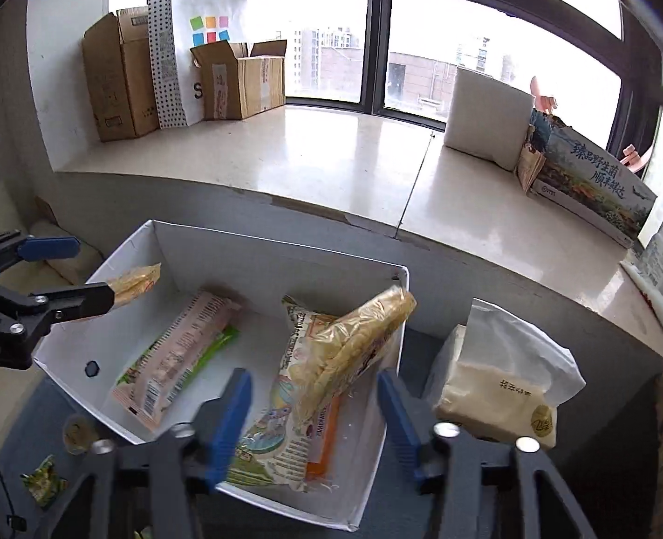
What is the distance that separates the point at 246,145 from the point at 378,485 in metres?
0.51

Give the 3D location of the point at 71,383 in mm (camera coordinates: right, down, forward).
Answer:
(-261, 106, 180)

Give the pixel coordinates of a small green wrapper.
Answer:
[44,480]

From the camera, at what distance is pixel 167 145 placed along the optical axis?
0.47m

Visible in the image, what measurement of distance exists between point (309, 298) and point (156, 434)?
0.22 meters

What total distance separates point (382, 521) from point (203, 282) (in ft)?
1.08

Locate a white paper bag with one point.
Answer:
(205, 40)

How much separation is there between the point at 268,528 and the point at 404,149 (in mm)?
563

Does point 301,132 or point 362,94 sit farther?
point 362,94

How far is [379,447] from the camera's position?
0.13 metres

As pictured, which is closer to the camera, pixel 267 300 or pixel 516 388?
pixel 516 388

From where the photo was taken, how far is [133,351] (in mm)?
276

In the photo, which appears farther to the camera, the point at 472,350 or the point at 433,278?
the point at 433,278

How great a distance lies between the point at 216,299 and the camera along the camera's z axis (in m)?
0.30

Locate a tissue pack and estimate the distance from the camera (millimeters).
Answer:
[499,390], 199 millimeters

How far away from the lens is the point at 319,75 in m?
0.71

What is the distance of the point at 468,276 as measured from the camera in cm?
27.0

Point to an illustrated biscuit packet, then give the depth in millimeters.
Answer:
(270, 427), 185 millimeters

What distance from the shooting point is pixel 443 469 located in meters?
0.06

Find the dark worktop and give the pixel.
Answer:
(33, 427)

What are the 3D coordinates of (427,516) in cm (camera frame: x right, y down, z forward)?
(9.5, 22.3, 18.0)

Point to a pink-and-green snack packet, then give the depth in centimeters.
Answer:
(173, 357), 24.4 centimeters

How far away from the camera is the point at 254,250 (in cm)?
27.3
